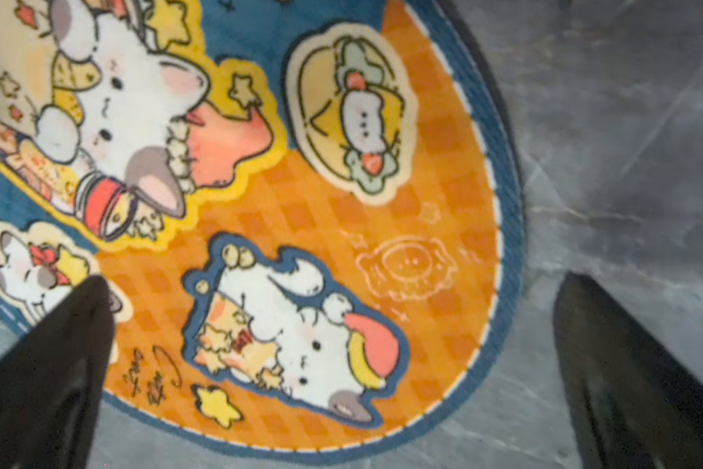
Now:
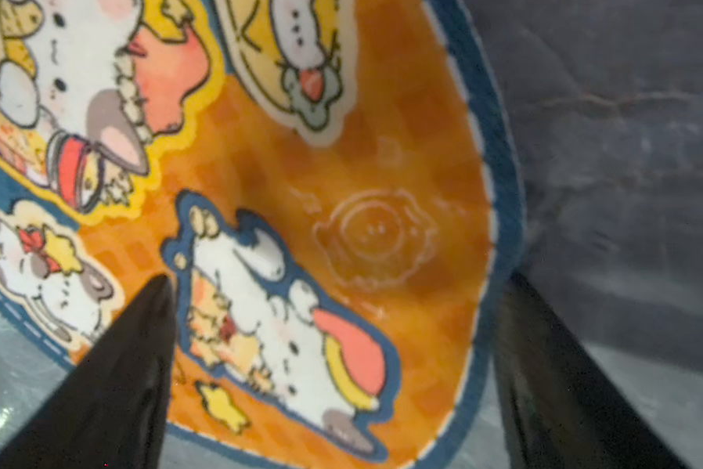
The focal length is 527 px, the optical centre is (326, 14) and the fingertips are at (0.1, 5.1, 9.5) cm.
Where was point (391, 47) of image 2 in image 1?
[443, 147]
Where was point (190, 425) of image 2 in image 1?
[177, 421]
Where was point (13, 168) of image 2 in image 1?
[38, 194]
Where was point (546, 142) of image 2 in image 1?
[532, 236]
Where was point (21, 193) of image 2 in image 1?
[41, 215]
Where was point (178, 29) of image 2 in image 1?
[243, 110]
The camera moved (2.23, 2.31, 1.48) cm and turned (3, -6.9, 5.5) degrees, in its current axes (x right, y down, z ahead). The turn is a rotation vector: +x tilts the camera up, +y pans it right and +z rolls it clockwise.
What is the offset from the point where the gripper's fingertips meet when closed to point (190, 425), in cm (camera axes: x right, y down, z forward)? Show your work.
Same point in image 1: (177, 421)
Lens distortion: small
Without the rotation = (177, 421) rotated by (-3, 6.9, -5.5) degrees = (280, 467)
Disparity in x = 280 - 190 = 90 px
Pixels from centre = 280 - 326 = -46 px
Depth = (focal length · move right - pixels from centre · move ahead) / disparity = (527 · 2.23 - (-46) · 1.48) / 90 = (1175.21 - (-68.08)) / 90 = 1243.29 / 90 = 13.8 cm
Right of the camera ≈ -3.6 cm
Down from the camera ≈ 10.0 cm
Offset = (right, down, depth) - fingertips = (-3.6, 10.0, 13.8) - (0.1, 5.1, 9.5) = (-3.7, 4.9, 4.3) cm
Between the fingers? no
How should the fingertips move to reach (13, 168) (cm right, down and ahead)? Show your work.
Same point in image 1: (38, 194)
Lens distortion: small
Without the rotation = (38, 194) rotated by (-3, 6.9, -5.5) degrees = (130, 238)
Disparity in x = 130 - 13 = 117 px
Pixels from centre = 130 - 326 = -196 px
Depth = (focal length · move right - pixels from centre · move ahead) / disparity = (527 · 2.23 - (-196) · 1.48) / 117 = (1175.21 - (-290.08)) / 117 = 1465.29 / 117 = 12.5 cm
Right of the camera ≈ -7.4 cm
Down from the camera ≈ 3.5 cm
Offset = (right, down, depth) - fingertips = (-7.4, 3.5, 12.5) - (0.1, 5.1, 9.5) = (-7.5, -1.6, 3.0) cm
Between the fingers? no
